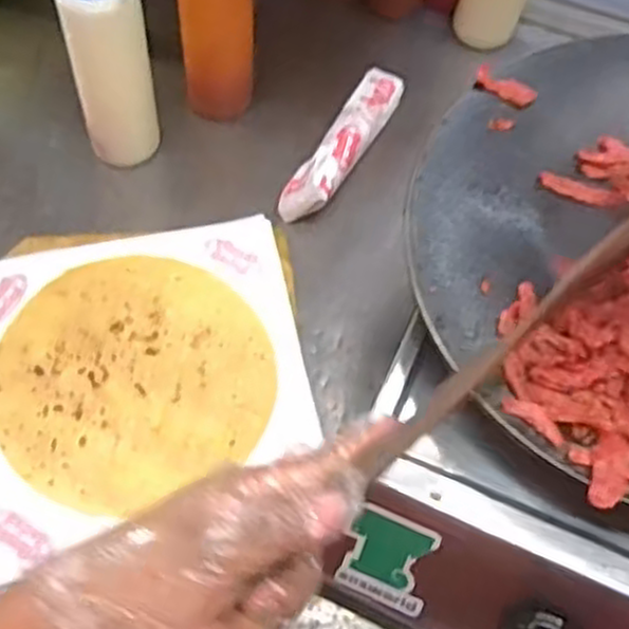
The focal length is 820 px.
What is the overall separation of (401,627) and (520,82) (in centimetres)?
36.7

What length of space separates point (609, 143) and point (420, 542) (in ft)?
0.957

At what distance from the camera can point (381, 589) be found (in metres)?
0.510

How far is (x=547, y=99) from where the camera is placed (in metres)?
0.565

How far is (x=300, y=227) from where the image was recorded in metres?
0.699

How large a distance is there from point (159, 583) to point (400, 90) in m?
0.563

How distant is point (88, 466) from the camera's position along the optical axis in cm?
58.8

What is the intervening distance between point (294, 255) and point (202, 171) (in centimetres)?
14.0

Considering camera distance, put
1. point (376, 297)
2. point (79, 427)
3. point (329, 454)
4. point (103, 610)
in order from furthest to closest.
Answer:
point (376, 297)
point (79, 427)
point (329, 454)
point (103, 610)

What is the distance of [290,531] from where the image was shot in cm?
34.1

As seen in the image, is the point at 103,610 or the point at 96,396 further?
the point at 96,396

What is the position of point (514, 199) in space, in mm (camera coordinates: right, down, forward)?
(129, -75, 535)

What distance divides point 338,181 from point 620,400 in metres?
0.315

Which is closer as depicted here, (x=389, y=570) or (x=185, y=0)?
(x=389, y=570)

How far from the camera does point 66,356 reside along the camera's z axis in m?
0.626

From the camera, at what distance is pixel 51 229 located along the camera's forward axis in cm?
70.4

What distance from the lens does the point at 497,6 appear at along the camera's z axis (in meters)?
0.791

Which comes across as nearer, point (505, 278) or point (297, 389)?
point (505, 278)

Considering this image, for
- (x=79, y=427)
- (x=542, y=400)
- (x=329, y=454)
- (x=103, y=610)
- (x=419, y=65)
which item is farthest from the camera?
(x=419, y=65)

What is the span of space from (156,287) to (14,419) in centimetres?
15.1

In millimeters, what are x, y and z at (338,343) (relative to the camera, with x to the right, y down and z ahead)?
(19, 22, 644)

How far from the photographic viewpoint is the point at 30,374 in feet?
2.023

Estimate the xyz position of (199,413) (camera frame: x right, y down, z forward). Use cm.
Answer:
(-8.6, 7.4, 60.8)
